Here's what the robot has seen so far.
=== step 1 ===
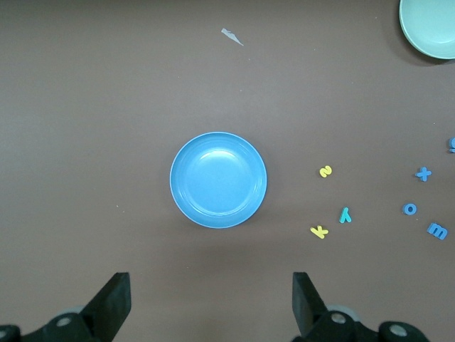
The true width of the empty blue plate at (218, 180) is 19.9 cm.
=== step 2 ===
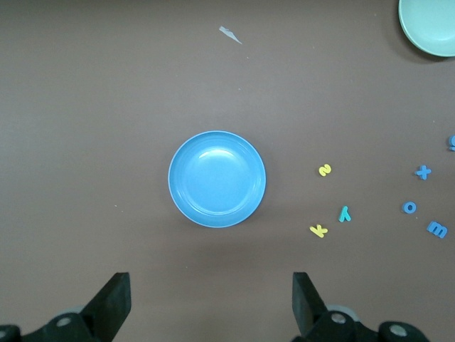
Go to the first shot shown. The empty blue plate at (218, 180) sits 57.9 cm from the camera.
